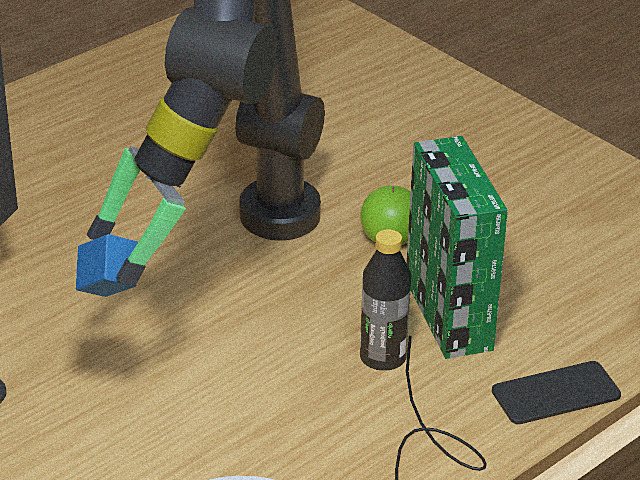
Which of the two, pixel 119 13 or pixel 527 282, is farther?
pixel 119 13

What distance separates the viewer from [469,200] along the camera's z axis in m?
2.018

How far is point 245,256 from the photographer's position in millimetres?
2278

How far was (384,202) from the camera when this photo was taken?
7.404ft

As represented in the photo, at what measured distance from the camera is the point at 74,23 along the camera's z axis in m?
4.610

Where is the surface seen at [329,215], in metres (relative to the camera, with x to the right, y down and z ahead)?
(0.013, -0.033, 2.354)

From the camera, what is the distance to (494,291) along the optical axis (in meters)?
2.075

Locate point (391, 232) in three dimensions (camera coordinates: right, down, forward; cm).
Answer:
(8.3, -0.9, 202.4)

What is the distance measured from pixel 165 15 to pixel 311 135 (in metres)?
2.485

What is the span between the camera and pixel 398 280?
202.7cm

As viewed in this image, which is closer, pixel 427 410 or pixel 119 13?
pixel 427 410

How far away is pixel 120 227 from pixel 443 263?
0.489 metres

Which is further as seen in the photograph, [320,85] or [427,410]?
[320,85]

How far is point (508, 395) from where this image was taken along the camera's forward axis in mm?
2057

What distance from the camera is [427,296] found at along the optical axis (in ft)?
7.067

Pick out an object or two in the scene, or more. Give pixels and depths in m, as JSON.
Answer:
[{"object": "block", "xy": [102, 265], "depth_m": 1.857}, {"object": "phone", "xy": [555, 392], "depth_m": 2.063}]

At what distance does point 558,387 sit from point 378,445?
0.236m

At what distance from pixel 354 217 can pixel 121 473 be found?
22.13 inches
